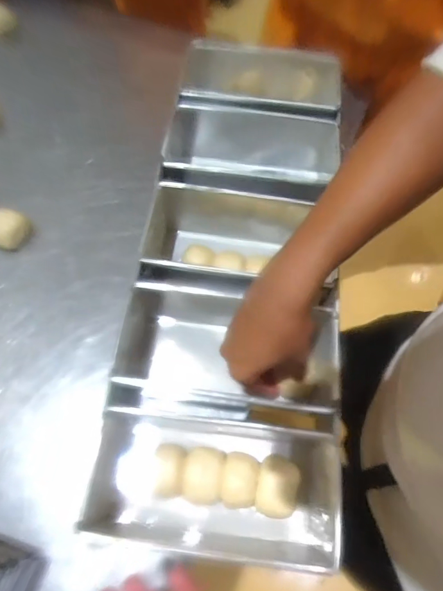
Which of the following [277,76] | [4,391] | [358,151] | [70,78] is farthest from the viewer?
[70,78]

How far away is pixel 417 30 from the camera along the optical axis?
56.8cm

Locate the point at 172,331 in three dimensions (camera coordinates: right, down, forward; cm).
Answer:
(-5.9, 4.3, 47.3)

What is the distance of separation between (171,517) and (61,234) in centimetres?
39.0

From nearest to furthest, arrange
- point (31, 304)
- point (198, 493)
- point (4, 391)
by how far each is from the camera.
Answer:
point (198, 493) → point (4, 391) → point (31, 304)

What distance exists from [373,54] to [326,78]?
0.403 feet

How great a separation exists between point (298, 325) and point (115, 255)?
307 mm

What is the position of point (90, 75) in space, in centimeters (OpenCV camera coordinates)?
(-21.8, -36.7, 66.1)

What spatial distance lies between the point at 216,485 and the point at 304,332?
17.9cm

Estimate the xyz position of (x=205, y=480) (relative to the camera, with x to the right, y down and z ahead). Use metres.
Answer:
(-0.015, 0.179, 0.385)

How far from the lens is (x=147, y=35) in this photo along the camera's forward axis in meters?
0.708

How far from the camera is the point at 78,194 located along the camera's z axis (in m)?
0.593

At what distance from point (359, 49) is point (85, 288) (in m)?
0.541

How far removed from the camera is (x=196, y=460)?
15.56 inches

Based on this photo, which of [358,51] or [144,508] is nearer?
[144,508]

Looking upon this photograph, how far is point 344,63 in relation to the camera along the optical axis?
63.6 centimetres

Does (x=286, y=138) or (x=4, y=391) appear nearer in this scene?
(x=4, y=391)

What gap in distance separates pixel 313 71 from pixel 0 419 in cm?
59.9

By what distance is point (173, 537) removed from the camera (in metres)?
0.370

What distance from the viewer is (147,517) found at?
0.374m

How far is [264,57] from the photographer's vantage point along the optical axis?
1.835 ft

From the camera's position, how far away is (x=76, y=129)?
0.633 meters
